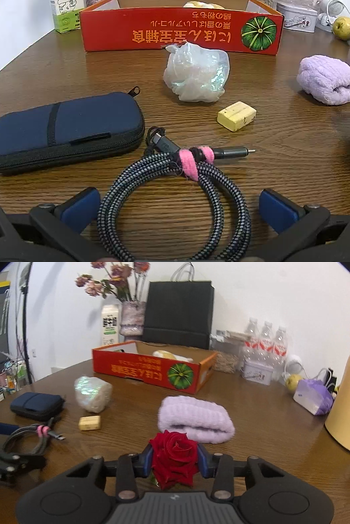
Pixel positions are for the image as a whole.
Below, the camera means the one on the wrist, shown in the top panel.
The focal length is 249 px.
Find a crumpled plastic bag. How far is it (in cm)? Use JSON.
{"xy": [197, 72], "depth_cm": 21.3}
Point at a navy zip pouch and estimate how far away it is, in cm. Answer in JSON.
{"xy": [62, 130], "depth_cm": 16.8}
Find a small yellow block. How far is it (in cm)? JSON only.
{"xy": [237, 116], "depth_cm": 21.3}
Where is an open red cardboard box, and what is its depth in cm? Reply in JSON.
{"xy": [182, 32], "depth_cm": 36.1}
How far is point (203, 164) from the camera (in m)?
0.165
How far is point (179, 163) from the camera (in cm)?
16.1
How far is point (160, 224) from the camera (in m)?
0.143
